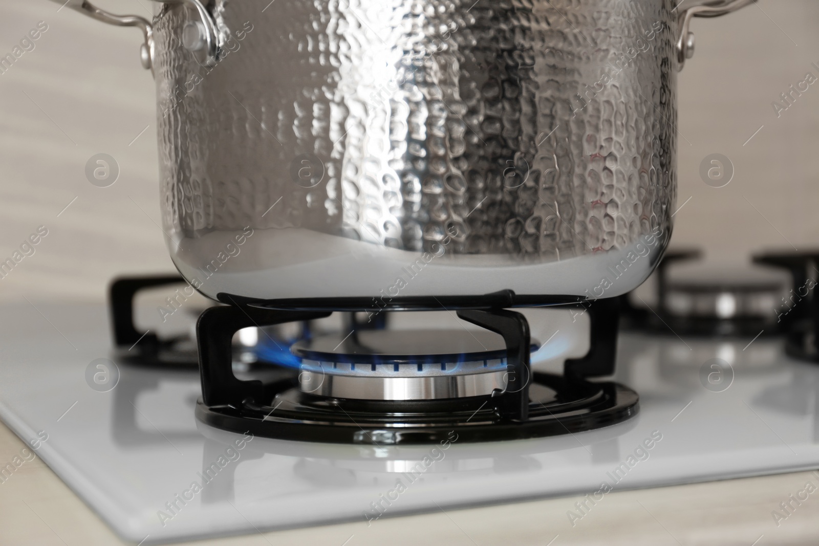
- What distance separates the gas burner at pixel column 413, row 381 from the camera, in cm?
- 43.0 centimetres
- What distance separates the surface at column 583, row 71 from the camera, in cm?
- 42.6 centimetres
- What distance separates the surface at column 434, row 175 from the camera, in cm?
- 40.7 centimetres
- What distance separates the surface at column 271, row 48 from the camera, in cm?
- 41.8 centimetres
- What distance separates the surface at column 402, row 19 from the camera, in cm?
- 40.4 centimetres
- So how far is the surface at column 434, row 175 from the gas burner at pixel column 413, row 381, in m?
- 0.082 metres
